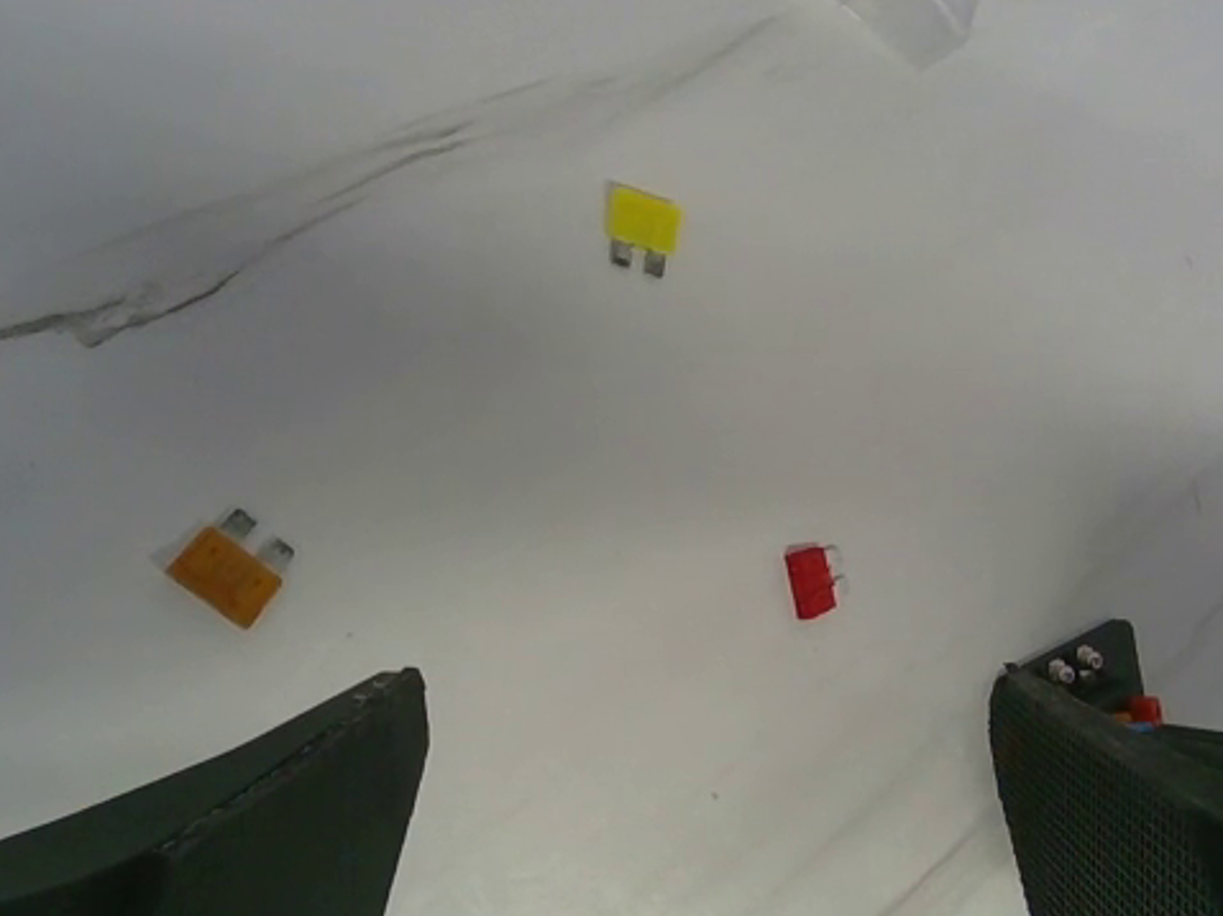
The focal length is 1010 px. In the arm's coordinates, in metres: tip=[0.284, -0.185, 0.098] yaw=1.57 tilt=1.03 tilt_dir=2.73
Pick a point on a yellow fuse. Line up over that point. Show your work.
Yellow fuse: pixel (646, 223)
Spot straight below the gripper: (452, 653)
Gap right in the picture ≈ 0.049 m
Gap up in the picture ≈ 0.108 m
Picture right, in the arm's axes = (cos(yaw), sin(yaw)) = (cos(1.57), sin(1.57)) = (0.001, 1.000)
Picture up, in the arm's axes = (-sin(yaw), cos(yaw)) = (-1.000, 0.001)
Move = gap right × picture right + gap up × picture up = 0.049 × (0.001, 1.000) + 0.108 × (-1.000, 0.001) = (-0.108, 0.049) m
New position = tip + move = (0.284, -0.185) + (-0.108, 0.049) = (0.176, -0.136) m
Distance to move = √((-0.108)² + 0.049²) = 0.119 m
Lined up before moving (within 0.02 m)? 0.119 ≥ 0.02, so no
